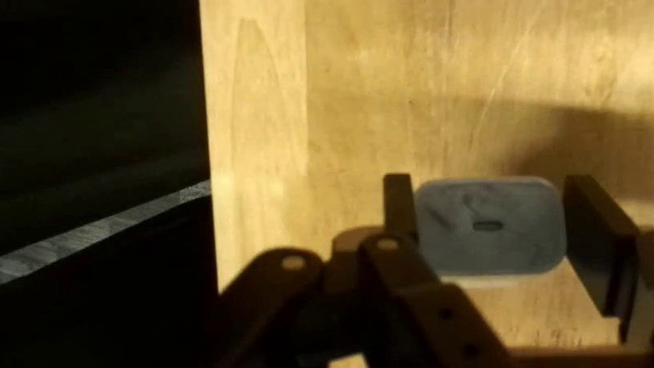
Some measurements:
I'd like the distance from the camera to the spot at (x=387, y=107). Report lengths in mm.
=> Around 290 mm.
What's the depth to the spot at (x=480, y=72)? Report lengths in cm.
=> Around 25.9 cm.
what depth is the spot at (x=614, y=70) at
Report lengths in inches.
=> Around 9.0 in.
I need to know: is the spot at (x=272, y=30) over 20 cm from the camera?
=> Yep.
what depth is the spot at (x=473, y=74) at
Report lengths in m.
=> Around 0.261 m.
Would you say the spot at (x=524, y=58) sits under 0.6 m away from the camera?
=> Yep.
